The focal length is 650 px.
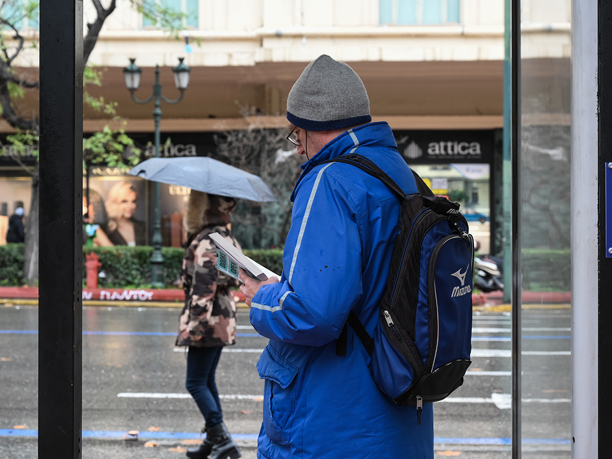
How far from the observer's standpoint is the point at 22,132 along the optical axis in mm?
17128

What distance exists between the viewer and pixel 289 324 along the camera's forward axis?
1871 millimetres

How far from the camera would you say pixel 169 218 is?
70.9ft

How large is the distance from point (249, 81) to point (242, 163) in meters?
3.92

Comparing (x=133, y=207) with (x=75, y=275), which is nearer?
(x=75, y=275)

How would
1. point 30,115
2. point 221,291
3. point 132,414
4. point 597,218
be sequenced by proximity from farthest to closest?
point 30,115 → point 132,414 → point 221,291 → point 597,218

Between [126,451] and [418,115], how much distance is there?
53.2 feet

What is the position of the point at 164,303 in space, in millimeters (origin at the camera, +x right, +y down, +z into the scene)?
(-3196, 1686, 14684)

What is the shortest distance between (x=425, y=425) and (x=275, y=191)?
15297 millimetres

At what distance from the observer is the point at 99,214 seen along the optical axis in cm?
2172

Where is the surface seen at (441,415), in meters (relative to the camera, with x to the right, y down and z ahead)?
(1.30, 1.78, 6.18)

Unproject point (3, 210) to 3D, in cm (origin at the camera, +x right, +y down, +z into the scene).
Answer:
(-1035, -66, 2224)

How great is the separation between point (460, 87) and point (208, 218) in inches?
626

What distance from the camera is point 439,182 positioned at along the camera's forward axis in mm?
20440

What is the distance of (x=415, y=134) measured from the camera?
800 inches

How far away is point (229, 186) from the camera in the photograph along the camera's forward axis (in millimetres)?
4940

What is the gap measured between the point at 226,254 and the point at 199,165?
286 centimetres

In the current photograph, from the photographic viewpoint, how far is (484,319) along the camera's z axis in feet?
41.1

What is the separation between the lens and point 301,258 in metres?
1.89

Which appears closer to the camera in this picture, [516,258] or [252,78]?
[516,258]

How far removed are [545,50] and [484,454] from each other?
12.1ft

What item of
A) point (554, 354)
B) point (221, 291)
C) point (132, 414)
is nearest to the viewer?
point (554, 354)

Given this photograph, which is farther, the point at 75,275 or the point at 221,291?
the point at 221,291
